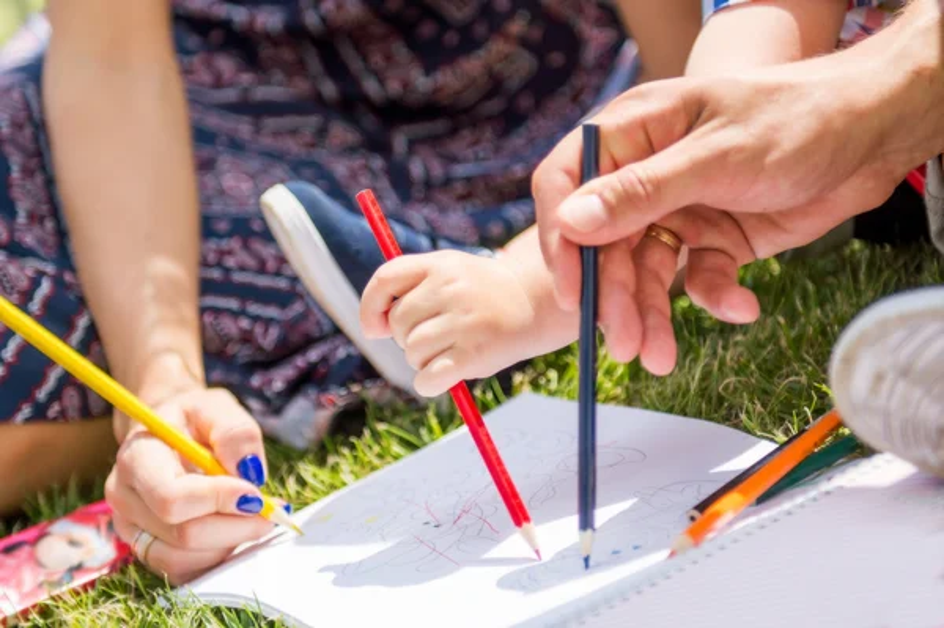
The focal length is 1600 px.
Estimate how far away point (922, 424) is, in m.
0.546
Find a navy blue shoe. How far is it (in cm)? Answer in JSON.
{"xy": [342, 263], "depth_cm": 82.2}
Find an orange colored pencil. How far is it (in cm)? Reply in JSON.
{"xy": [757, 483], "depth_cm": 59.2}
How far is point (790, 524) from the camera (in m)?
0.575
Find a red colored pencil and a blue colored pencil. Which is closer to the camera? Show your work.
Red colored pencil: pixel (458, 389), depth ~ 67.6 cm
Blue colored pencil: pixel (587, 364), depth ~ 59.5 cm
Depths: 59.5 < 67.6
Closer: blue colored pencil
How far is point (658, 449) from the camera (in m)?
0.694
